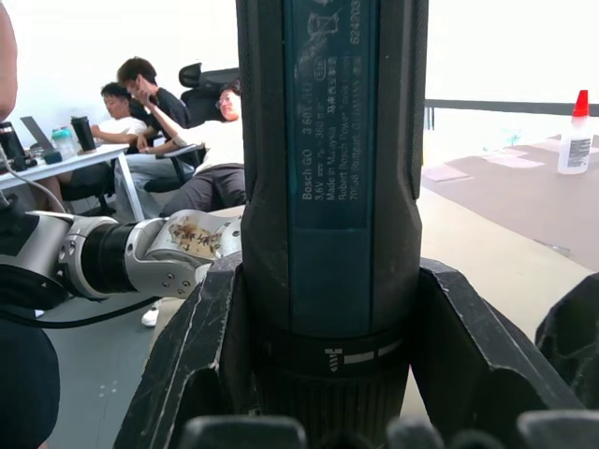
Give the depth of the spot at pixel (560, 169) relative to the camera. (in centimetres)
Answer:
I'd estimate 55.4 centimetres.
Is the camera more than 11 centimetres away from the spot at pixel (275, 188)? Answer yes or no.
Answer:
No.
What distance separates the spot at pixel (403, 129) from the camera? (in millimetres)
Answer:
62 millimetres, roughly.
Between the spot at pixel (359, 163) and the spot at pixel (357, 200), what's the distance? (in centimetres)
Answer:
About 0.6 centimetres apart.
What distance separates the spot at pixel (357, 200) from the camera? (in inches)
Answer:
Close to 2.5 inches.
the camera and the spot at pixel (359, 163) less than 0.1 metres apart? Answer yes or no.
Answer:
Yes.
